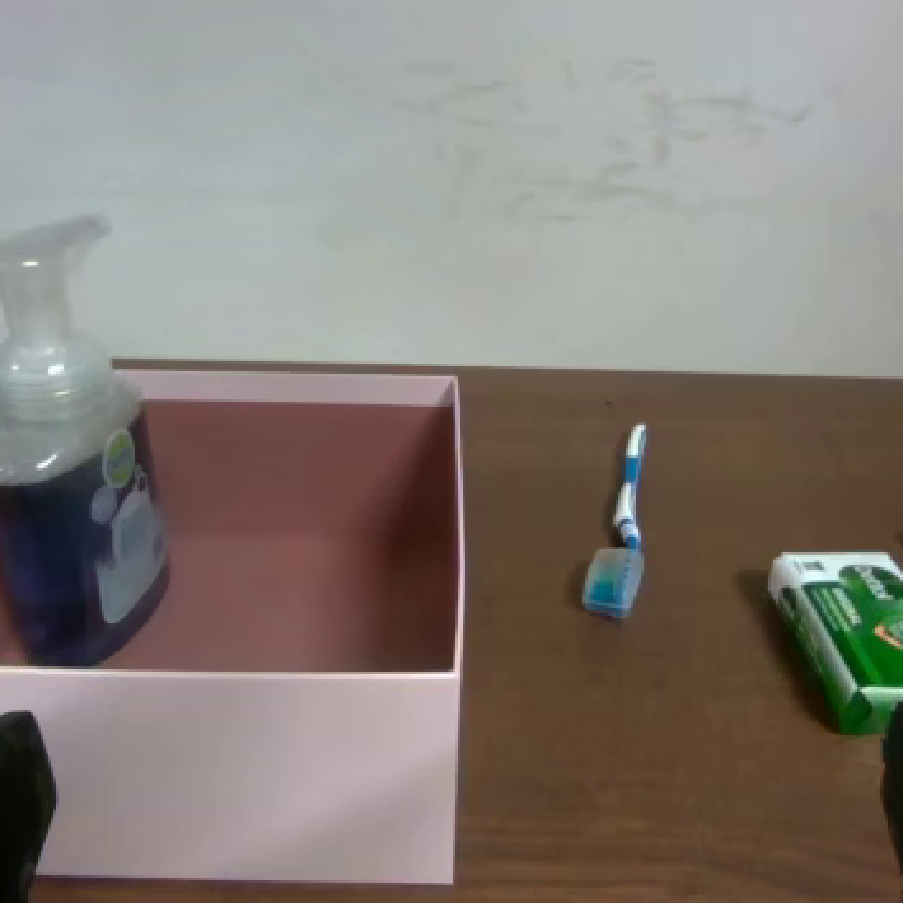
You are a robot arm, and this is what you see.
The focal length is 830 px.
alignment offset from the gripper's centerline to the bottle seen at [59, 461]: left by 5.5 in, then down by 2.1 in
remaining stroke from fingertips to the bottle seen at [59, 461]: 7.7 in
